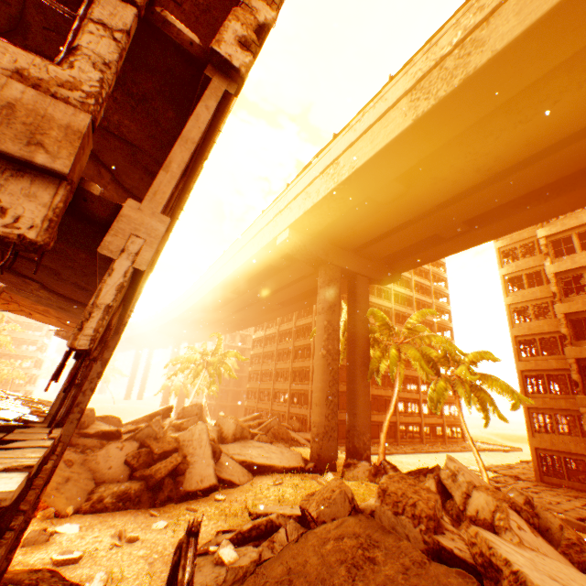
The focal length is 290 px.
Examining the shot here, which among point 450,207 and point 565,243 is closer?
point 450,207

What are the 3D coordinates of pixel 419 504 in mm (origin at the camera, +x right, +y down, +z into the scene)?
(2556, 4273, 5906)

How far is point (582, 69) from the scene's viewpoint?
10352 millimetres

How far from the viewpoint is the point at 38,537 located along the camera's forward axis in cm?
738

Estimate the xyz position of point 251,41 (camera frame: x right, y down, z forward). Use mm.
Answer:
(-637, -3840, 4477)

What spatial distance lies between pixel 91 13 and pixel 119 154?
3.49 metres

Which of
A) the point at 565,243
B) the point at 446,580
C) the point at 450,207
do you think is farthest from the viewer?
the point at 565,243

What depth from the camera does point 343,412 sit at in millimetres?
33250

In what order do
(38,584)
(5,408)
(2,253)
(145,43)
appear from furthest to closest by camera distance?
(5,408), (38,584), (2,253), (145,43)

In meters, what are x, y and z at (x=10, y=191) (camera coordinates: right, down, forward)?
(-2.21, -0.79, 2.29)

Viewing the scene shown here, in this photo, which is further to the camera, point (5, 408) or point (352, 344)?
point (352, 344)

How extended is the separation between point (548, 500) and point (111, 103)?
27.6 meters

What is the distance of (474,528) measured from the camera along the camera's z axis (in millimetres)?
4676

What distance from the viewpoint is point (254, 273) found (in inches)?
1106

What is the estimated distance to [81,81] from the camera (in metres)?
2.79

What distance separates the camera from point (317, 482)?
1330 cm

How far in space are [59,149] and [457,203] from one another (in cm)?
1839

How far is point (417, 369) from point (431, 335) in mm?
2918

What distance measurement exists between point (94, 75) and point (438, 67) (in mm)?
12979

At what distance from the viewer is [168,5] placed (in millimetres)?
6266

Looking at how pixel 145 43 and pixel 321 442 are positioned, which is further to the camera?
pixel 321 442

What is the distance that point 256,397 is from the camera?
4912 centimetres

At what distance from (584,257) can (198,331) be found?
181 ft
